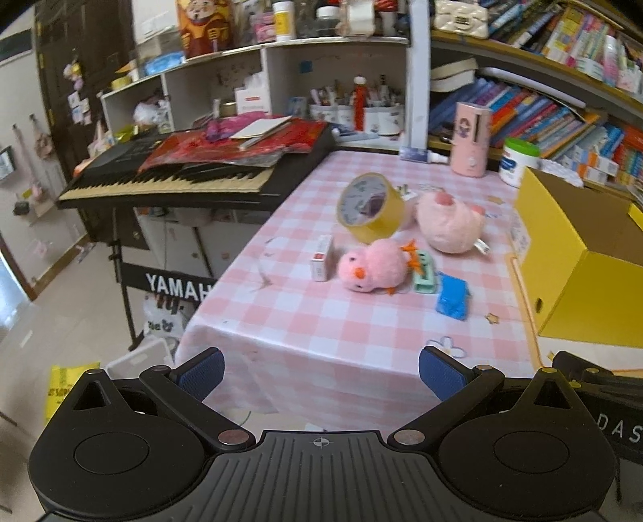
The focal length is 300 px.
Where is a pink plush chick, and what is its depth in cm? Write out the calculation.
Position in the image: (378, 265)
Endpoints: (377, 287), (380, 239)
Apparent size = √((380 − 377)² + (287 − 239)²) = 48 px
Actual size ≈ 5.1 cm
Depth = focal length × actual size / apparent size = 300 × 5.1 / 48 = 31.9 cm
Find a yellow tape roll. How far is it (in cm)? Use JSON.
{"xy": [369, 207], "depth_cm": 43.8}
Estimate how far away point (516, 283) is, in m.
0.326
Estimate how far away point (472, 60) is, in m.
0.524
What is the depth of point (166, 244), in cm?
123.0
